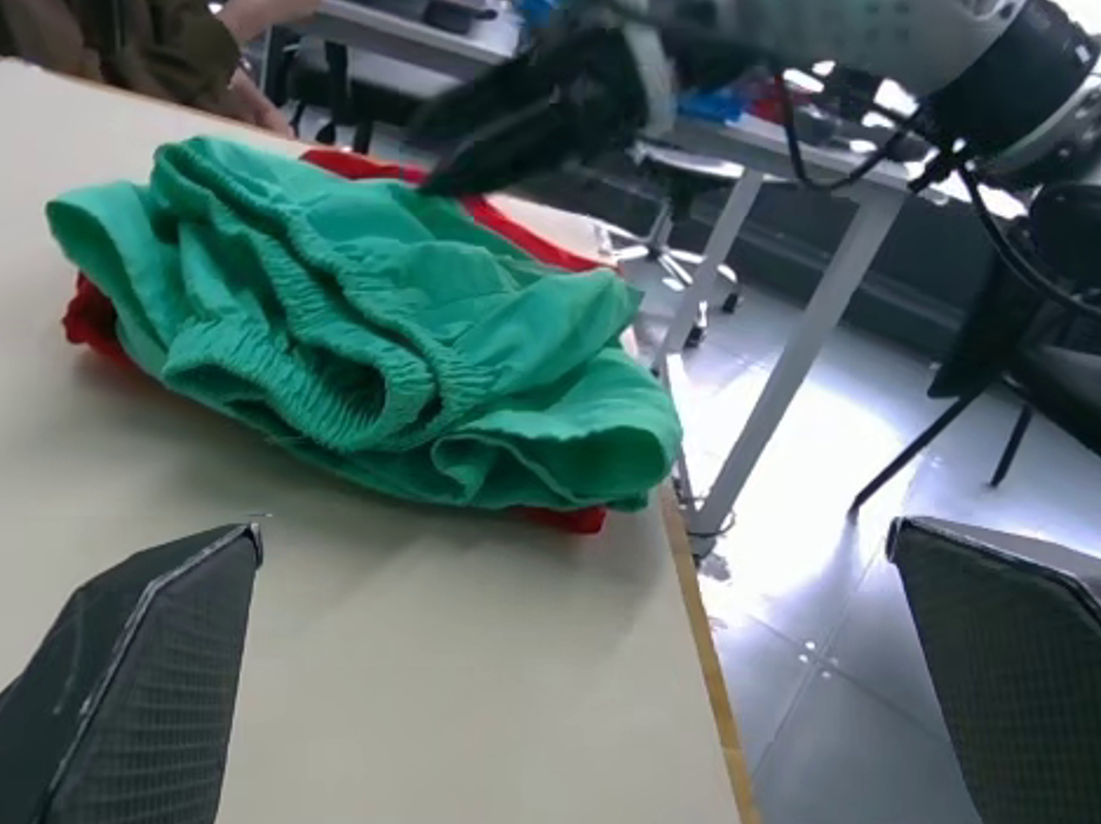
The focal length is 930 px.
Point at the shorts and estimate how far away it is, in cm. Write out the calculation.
Pixel: (383, 315)
Edges: (67, 194), (672, 462)
Size in the image = √((672 - 67)² + (462 - 194)²) = 662 px
Real size ≈ 22.3 cm
Depth = focal length · real size / size in the image = 930 · 22.3 / 662 = 31.3 cm
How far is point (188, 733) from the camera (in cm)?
7.8
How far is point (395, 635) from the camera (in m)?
0.263
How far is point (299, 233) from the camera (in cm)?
32.0
